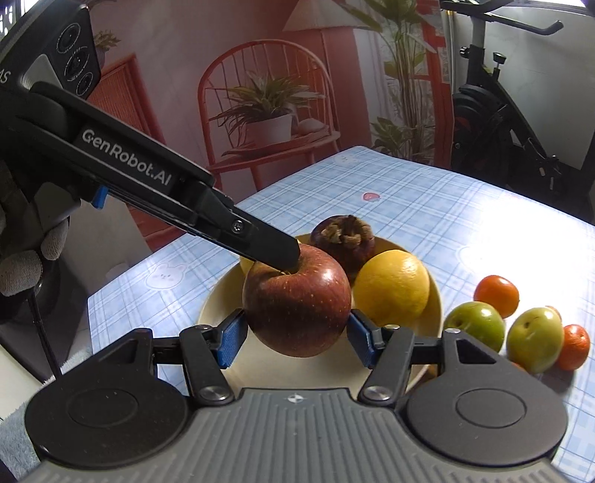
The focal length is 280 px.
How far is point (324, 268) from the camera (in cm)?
12.0
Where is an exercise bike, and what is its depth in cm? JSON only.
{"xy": [497, 148], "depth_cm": 80.4}
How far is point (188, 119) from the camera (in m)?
0.712
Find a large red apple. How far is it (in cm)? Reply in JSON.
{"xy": [298, 314], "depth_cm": 11.1}
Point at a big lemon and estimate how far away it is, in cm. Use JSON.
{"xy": [391, 287], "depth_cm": 17.1}
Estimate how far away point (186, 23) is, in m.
0.553
